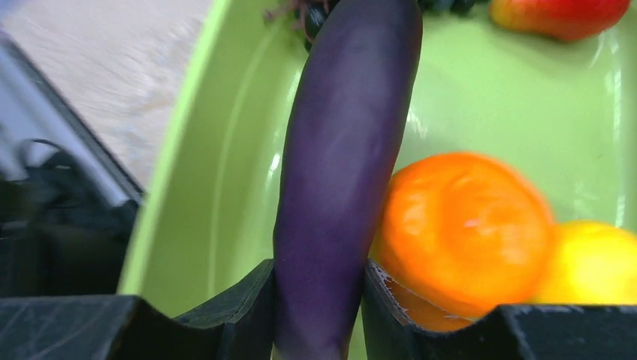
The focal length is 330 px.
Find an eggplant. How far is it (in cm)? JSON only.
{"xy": [352, 99], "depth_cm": 11.4}
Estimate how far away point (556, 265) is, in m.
0.15
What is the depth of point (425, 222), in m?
0.16
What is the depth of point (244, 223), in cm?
21.4
